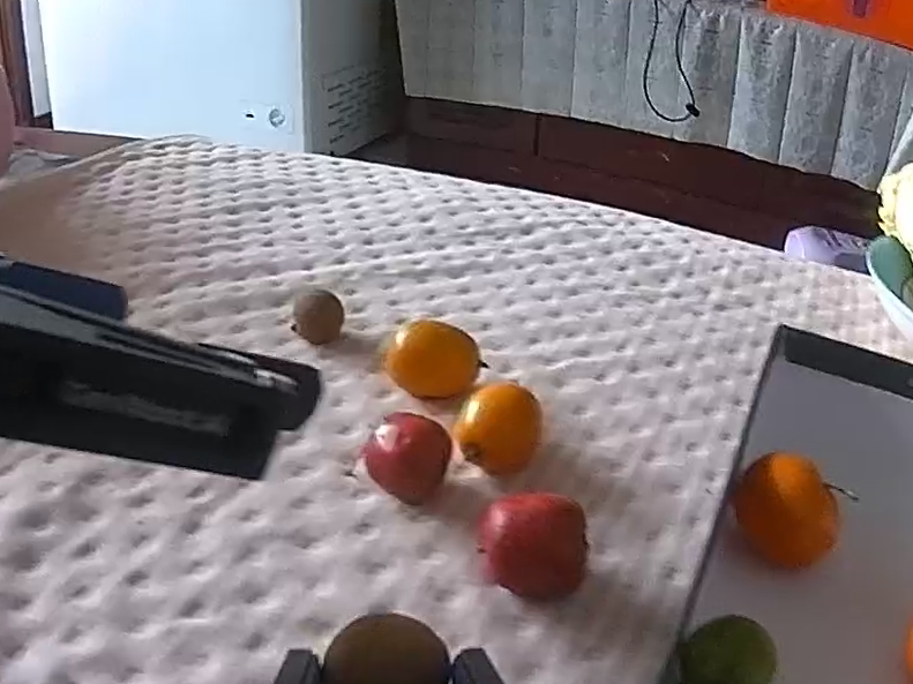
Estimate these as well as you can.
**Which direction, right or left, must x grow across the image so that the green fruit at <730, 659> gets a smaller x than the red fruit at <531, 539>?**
left

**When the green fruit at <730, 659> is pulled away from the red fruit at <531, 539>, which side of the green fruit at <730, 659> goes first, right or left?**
right

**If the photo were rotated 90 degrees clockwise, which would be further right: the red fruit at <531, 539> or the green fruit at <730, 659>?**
the red fruit

